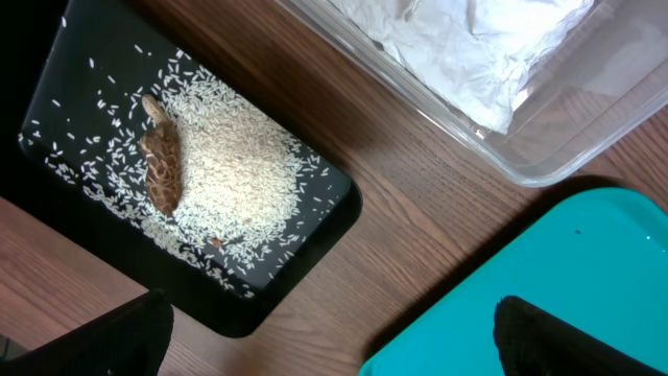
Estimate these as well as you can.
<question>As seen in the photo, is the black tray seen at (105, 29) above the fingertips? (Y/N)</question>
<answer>Y.</answer>
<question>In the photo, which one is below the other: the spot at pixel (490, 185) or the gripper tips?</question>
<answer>In the photo, the gripper tips are below the spot at pixel (490, 185).</answer>
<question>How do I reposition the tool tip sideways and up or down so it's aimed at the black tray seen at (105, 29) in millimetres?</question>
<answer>Just 167 millimetres to the left and 69 millimetres up.</answer>
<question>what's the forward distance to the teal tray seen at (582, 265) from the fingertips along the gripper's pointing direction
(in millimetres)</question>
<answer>152 millimetres.</answer>
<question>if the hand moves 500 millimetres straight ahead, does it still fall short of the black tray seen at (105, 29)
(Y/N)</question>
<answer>N</answer>
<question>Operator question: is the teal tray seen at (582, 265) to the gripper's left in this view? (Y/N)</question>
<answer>N</answer>
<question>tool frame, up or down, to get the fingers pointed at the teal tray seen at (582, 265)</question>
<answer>In the gripper's frame, pointing straight at the teal tray seen at (582, 265) requires the gripper to move down.</answer>
